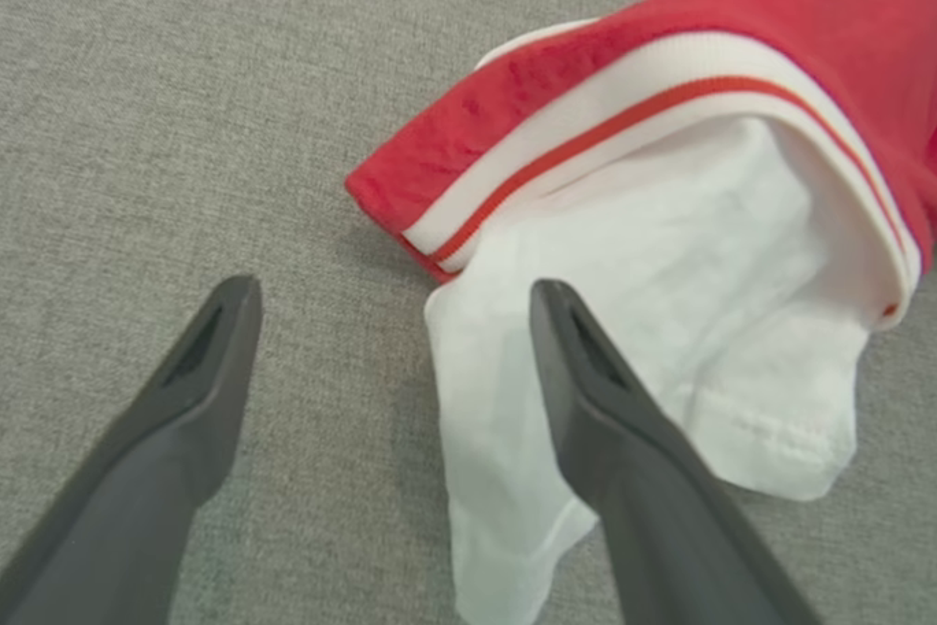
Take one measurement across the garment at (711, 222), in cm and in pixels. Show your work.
Physical size ≈ 10.6 cm
Edges: (574, 24), (854, 430)
Size in pixels = √((854 - 574)² + (430 - 24)²) = 493 px
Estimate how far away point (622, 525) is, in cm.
7.1
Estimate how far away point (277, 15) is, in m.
0.201
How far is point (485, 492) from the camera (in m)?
0.118
